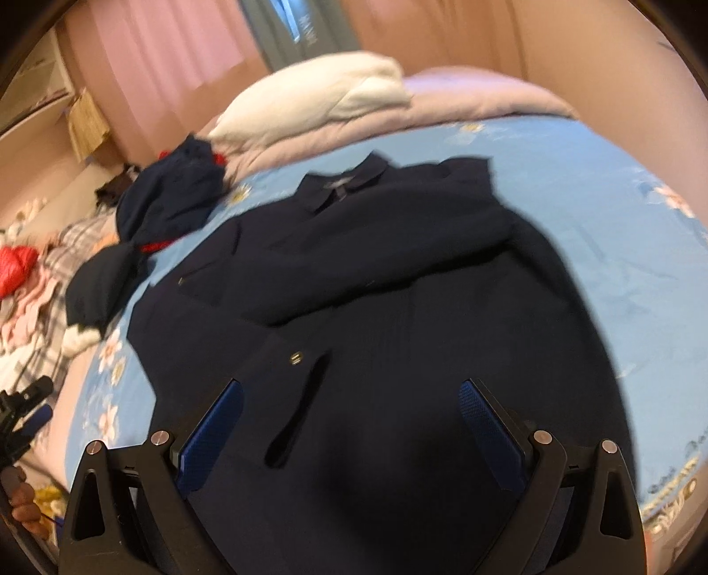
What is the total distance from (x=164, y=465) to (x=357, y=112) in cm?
72.2

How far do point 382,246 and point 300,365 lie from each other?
0.141 m

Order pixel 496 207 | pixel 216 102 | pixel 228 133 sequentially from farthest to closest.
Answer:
pixel 216 102
pixel 228 133
pixel 496 207

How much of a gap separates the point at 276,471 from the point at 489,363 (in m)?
0.193

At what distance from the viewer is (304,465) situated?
0.189 meters

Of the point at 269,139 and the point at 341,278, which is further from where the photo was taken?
the point at 269,139

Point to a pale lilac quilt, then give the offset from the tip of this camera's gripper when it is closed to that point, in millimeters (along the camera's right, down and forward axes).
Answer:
(464,102), offset (284, -549, 385)

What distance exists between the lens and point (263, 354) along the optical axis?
0.818 feet

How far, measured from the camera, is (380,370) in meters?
0.223

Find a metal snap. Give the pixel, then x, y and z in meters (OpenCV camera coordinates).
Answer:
(296, 356), at (-0.049, 0.046, 0.233)

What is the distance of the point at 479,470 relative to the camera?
5.84 inches

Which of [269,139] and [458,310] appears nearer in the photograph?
[458,310]

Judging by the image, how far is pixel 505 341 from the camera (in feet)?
0.635

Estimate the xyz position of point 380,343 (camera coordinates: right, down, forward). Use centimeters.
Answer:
(2.4, 3.6, 24.0)

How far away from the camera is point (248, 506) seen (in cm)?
17.3

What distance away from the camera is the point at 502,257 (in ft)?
0.785

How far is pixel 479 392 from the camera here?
0.099m

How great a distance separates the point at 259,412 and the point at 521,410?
8.71 inches

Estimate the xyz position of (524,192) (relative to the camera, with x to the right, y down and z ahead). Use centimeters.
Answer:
(24.6, -16.0, 31.4)
